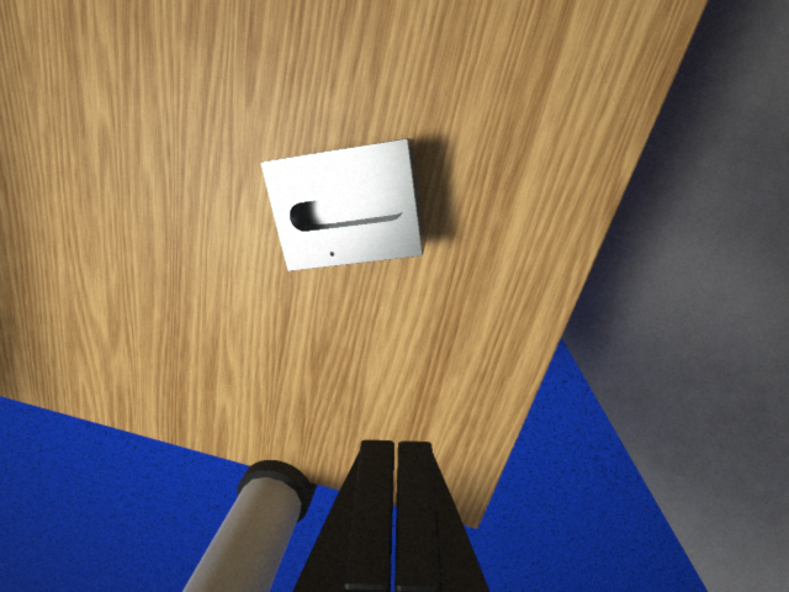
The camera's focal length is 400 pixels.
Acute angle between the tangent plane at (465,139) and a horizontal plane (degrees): 0
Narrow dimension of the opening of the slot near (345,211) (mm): 24
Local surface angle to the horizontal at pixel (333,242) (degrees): 0
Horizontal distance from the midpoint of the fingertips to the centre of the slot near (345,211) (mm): 71
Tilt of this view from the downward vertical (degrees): 22
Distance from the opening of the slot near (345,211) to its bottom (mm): 31
